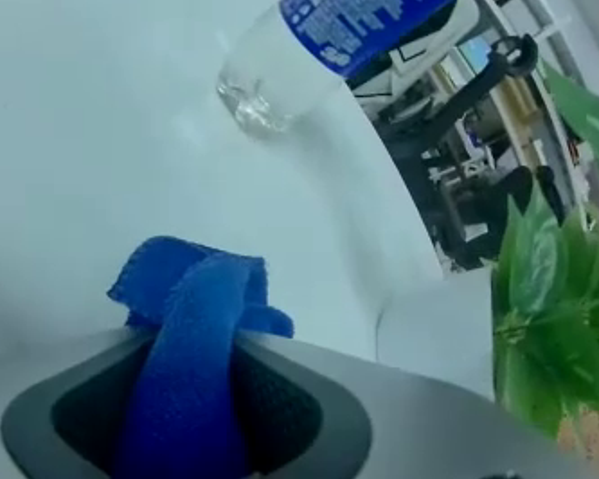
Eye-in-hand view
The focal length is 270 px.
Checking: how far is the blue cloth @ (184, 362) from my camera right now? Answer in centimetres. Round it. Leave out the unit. 8
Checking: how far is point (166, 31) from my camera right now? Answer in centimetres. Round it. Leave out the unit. 13
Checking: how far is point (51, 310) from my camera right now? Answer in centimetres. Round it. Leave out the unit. 7
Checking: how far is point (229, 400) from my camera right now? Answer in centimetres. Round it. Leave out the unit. 8
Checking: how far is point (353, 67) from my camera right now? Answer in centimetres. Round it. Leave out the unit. 13
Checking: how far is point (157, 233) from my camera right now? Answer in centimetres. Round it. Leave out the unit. 11
